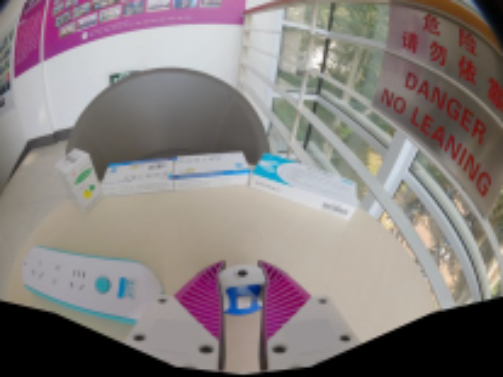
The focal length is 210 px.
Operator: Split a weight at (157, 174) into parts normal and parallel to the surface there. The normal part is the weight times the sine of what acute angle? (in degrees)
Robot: Approx. 86 deg
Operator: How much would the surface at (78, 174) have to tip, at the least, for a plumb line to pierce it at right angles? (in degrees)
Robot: Approx. 87 deg
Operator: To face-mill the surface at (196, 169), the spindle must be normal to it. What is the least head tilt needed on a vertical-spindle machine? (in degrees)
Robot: Approx. 1 deg
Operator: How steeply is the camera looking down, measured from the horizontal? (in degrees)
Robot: Approx. 42 deg
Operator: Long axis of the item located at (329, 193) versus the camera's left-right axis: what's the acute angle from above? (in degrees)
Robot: Approx. 21 deg
